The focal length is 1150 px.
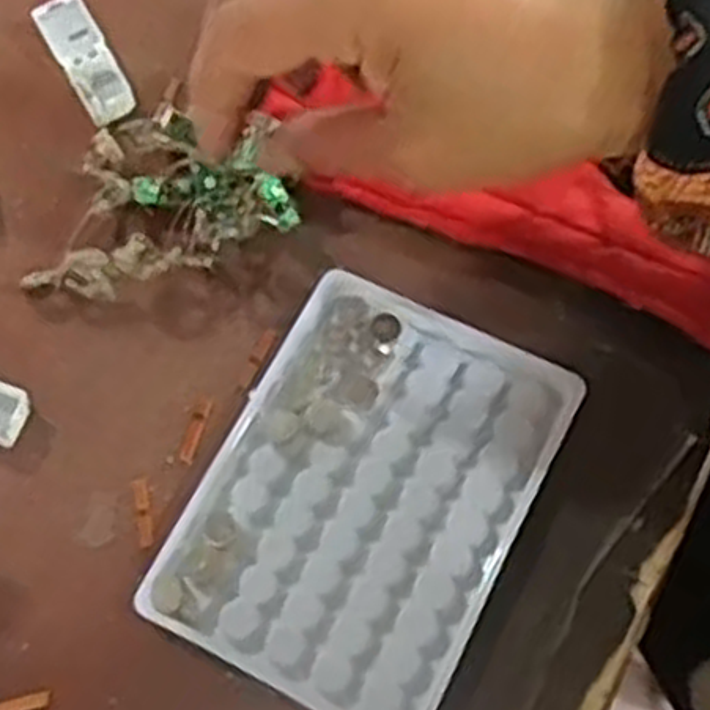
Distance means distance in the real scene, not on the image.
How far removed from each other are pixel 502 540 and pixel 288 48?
0.163 meters

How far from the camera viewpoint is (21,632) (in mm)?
352

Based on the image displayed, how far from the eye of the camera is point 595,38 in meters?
0.285

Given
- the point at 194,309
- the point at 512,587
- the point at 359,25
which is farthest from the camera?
the point at 194,309

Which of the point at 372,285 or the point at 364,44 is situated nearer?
the point at 364,44

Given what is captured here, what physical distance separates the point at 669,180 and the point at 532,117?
1.49 inches

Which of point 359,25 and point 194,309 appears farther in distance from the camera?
point 194,309

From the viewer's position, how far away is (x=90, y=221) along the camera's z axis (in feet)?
1.298

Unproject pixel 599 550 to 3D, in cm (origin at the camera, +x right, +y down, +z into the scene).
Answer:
(7.4, 5.9, 35.5)

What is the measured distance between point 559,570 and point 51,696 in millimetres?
157

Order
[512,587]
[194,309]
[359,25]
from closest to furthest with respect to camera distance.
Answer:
[359,25]
[512,587]
[194,309]

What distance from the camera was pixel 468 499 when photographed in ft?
1.182

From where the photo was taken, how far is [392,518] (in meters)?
0.359

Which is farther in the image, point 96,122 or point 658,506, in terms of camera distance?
point 96,122

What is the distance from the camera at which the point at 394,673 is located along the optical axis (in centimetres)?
34.2

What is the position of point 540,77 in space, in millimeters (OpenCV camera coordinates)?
(46, -68, 283)

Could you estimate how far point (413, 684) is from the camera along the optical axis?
13.40 inches

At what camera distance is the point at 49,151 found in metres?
0.423

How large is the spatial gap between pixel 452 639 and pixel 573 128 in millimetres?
155

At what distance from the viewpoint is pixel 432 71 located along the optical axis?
282mm

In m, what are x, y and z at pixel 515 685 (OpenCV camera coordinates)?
(0.047, 0.096, 0.341)

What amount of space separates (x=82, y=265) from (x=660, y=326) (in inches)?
7.60

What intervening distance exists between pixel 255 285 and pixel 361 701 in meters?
0.142
